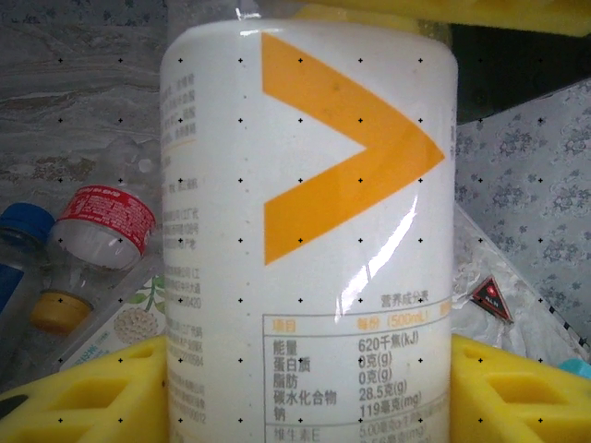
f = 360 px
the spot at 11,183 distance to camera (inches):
11
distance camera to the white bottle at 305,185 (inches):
2
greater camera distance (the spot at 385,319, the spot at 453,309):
spot at 453,309
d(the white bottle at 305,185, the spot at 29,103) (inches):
15
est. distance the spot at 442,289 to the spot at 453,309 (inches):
16
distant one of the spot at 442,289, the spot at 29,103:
spot at 29,103
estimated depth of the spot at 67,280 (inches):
9
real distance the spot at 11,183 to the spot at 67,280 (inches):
5
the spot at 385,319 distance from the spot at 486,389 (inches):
1
